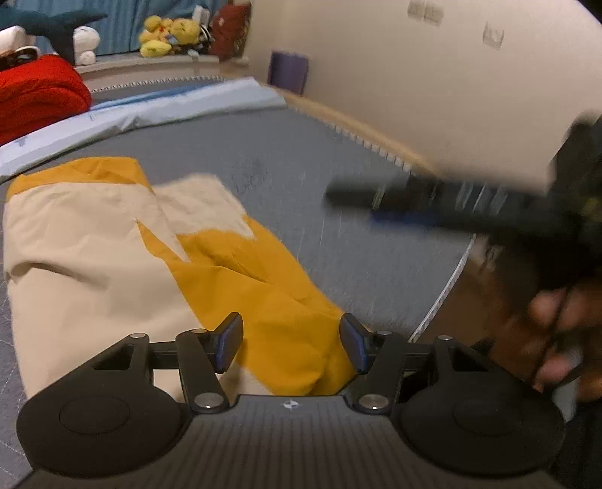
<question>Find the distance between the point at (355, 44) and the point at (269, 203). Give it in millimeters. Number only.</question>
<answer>1222</answer>
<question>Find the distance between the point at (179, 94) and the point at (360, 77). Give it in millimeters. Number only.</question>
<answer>891</answer>
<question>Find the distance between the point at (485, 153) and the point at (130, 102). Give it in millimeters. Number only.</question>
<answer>1469</answer>
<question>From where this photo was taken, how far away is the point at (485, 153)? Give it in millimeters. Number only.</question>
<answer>947</answer>
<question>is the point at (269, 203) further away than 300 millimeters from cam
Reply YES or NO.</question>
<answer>YES</answer>
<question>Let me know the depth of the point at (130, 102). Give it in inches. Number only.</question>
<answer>32.2</answer>
